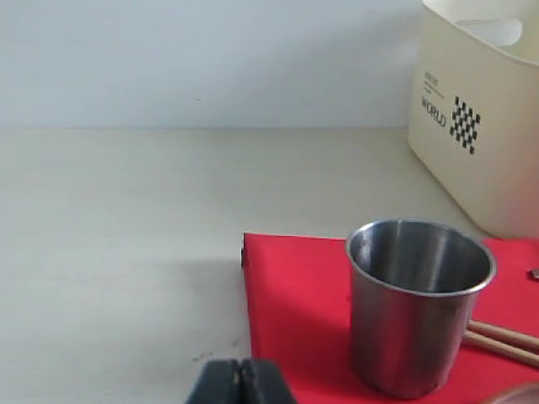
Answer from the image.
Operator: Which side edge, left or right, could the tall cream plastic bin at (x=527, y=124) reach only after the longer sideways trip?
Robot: left
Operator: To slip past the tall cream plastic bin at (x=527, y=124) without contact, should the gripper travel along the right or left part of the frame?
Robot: left
